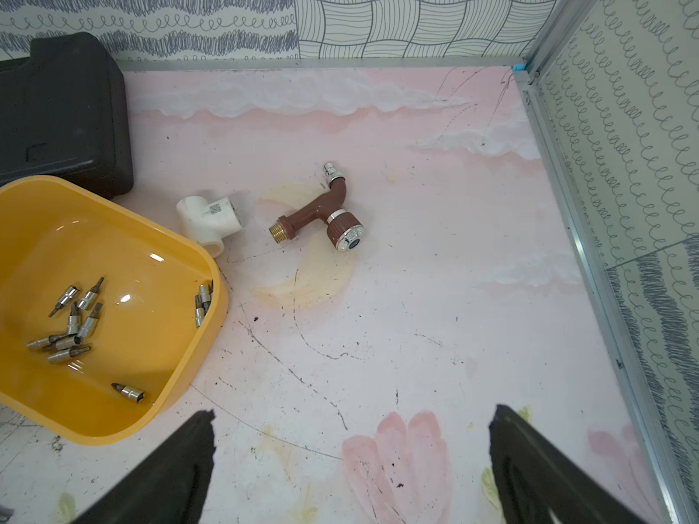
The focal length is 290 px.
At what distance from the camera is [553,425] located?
1.007 feet

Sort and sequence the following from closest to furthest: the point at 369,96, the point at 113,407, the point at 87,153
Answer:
the point at 113,407 < the point at 87,153 < the point at 369,96

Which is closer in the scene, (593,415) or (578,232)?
(593,415)

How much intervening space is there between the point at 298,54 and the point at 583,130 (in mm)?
444

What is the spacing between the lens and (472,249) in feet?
1.183

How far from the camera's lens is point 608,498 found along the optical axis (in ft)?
0.202

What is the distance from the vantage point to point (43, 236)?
31.9cm

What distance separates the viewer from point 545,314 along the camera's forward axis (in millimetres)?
342

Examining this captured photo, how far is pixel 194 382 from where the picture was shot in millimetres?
298

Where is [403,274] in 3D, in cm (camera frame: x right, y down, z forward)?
(6.3, 1.3, 34.5)

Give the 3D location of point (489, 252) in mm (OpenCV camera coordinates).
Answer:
(173, -11, 361)

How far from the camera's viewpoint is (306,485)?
0.911 ft

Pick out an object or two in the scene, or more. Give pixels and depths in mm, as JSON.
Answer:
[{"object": "white pipe tee", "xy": [207, 218], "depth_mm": 311}, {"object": "black tool case", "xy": [24, 112], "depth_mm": 302}, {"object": "brown tap", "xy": [320, 215], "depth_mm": 338}]

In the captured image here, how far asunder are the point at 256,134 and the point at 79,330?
0.284m

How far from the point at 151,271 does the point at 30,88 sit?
0.223 meters

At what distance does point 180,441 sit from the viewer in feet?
0.263

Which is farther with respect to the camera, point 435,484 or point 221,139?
point 221,139

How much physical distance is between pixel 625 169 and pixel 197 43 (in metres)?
0.608
